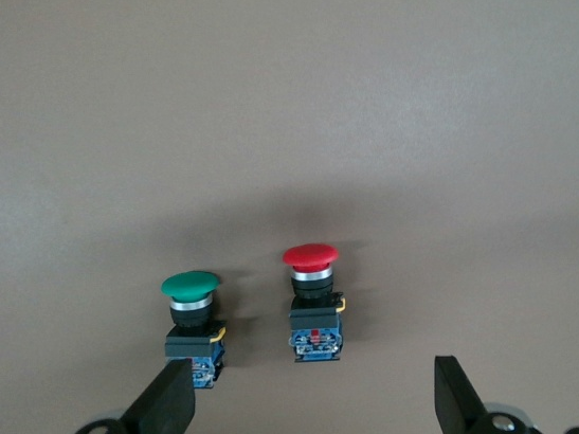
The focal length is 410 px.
How far off are the gripper fingertips from the green button at <192, 314>? -> roughly 157 mm
what's the forward distance to the red button at <314, 299> from the fingertips along the gripper's pointing direction -> Approximately 130 mm.
